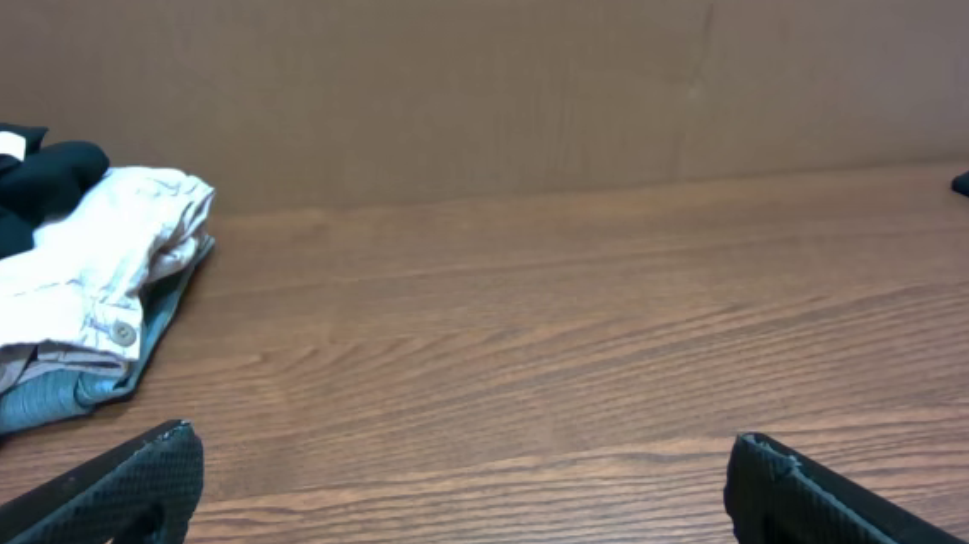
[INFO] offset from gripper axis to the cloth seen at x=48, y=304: 23.9 cm left and 9.0 cm down
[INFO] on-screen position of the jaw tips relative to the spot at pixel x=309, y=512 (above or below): above
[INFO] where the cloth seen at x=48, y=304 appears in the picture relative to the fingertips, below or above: above
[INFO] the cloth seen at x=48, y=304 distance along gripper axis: 19.7 cm
